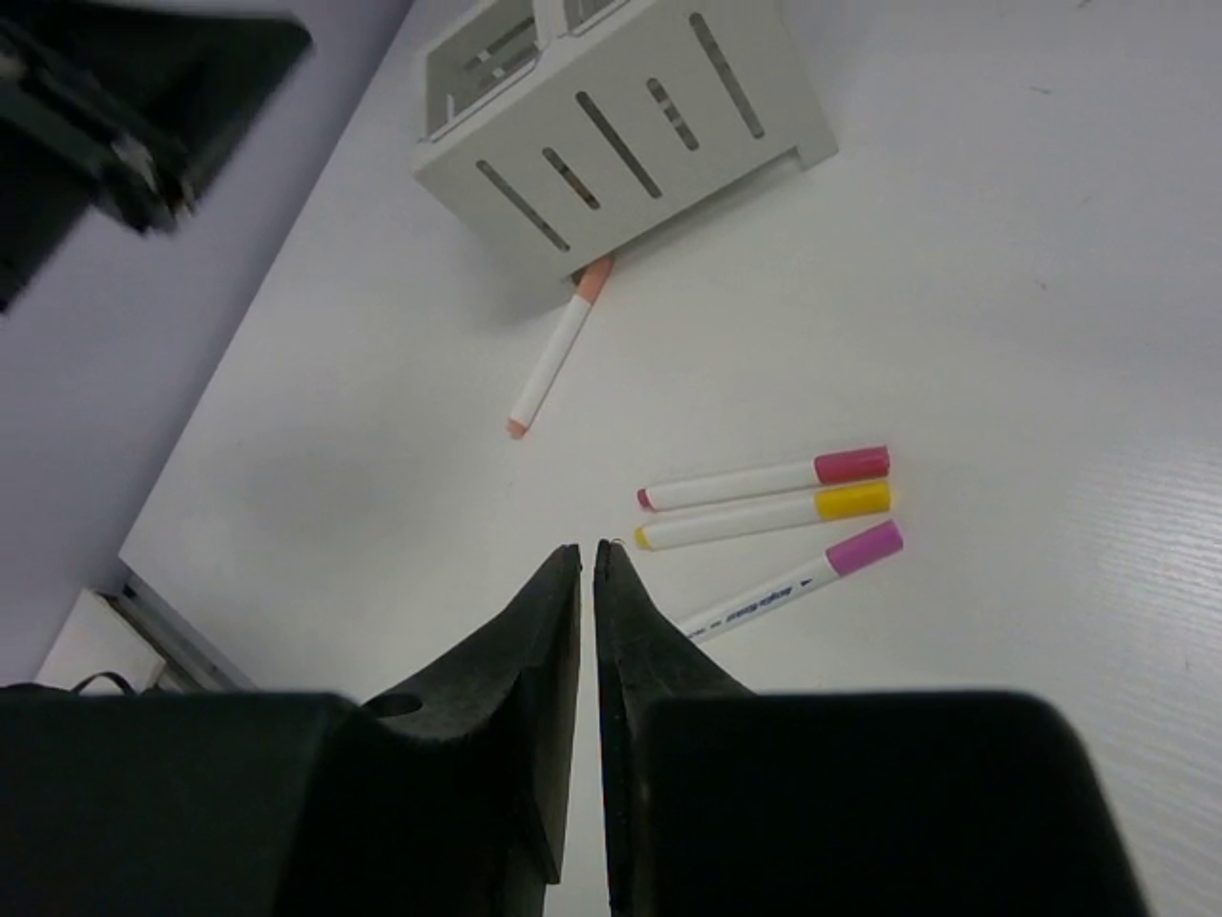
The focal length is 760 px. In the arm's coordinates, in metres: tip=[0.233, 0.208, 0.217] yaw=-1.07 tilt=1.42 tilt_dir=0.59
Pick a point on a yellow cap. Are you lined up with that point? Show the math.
Yellow cap: pixel (867, 497)
Where the gripper would land, going straight down: (869, 719)
Error right in the image ≈ 0.018 m
Error up in the image ≈ 0.086 m
Image right, in the arm's axes = (cos(yaw), sin(yaw)) = (cos(-1.07), sin(-1.07)) = (0.480, -0.877)
Image up, in the arm's axes = (-sin(yaw), cos(yaw)) = (0.877, 0.480)
Move = error right × image right + error up × image up = 0.018 × (0.480, -0.877) + 0.086 × (0.877, 0.480) = (0.084, 0.025) m
Goal = tip + move = (0.233, 0.208) + (0.084, 0.025) = (0.317, 0.233) m
Length of the move = √(0.084² + 0.025²) = 0.088 m
Lined up (within 0.02 m)? 0.088 ≥ 0.02, so no
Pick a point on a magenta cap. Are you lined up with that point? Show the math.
Magenta cap: pixel (881, 543)
Where the gripper would land, going straight down: (869, 719)
Error right in the image ≈ 0.020 m
Error up in the image ≈ 0.065 m
Image right, in the arm's axes = (cos(yaw), sin(yaw)) = (cos(-1.07), sin(-1.07)) = (0.480, -0.877)
Image up, in the arm's axes = (-sin(yaw), cos(yaw)) = (0.877, 0.480)
Move = error right × image right + error up × image up = 0.020 × (0.480, -0.877) + 0.065 × (0.877, 0.480) = (0.067, 0.014) m
Goal = tip + move = (0.233, 0.208) + (0.067, 0.014) = (0.300, 0.222) m
Length of the move = √(0.067² + 0.014²) = 0.068 m
Lined up (within 0.02 m)? 0.068 ≥ 0.02, so no
